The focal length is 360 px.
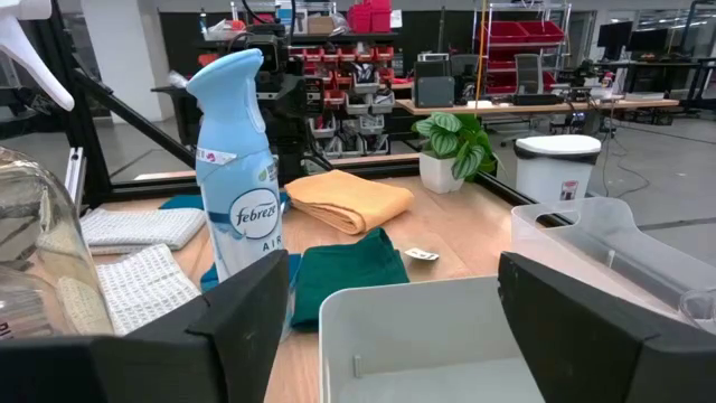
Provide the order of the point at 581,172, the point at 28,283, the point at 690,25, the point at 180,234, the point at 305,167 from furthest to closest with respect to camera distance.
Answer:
the point at 690,25 > the point at 581,172 > the point at 305,167 > the point at 180,234 > the point at 28,283

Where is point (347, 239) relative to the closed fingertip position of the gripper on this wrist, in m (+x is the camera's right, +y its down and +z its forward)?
(-0.029, 0.030, 0.410)

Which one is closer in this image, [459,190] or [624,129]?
[459,190]

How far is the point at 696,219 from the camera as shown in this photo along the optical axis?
8.147 ft

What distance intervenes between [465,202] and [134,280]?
506 mm

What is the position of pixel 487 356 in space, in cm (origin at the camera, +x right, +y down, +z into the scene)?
(9.8, 11.7, 28.0)

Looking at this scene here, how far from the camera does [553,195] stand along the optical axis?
209.5cm

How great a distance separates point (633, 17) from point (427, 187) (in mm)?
5765

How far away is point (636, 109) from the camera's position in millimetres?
2382

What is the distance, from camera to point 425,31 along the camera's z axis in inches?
195.92

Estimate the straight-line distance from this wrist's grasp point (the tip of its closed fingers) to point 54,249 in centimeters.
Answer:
17.8

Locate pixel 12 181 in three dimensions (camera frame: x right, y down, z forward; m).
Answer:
(-0.160, -0.011, 0.166)

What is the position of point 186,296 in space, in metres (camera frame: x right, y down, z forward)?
(-0.180, 0.094, 0.373)

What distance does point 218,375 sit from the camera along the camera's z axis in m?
0.065

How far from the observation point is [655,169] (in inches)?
136.82

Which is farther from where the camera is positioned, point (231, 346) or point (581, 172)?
point (581, 172)

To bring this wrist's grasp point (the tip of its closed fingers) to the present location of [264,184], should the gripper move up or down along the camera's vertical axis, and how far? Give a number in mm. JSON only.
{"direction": "up", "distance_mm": 34}

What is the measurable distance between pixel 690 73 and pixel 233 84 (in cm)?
630.1

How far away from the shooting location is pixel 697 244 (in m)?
2.182

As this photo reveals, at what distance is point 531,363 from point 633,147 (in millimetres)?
5282

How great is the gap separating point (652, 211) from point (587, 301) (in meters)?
3.322

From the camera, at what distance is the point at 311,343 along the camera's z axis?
1.082 feet

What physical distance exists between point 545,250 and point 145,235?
1.693 ft

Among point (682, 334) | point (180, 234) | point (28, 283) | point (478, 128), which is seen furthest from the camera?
point (478, 128)

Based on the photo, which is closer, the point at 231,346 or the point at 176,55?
the point at 231,346

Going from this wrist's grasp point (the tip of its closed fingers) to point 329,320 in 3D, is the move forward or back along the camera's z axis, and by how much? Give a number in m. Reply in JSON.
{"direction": "forward", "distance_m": 0.139}

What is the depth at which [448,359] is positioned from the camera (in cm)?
27.7
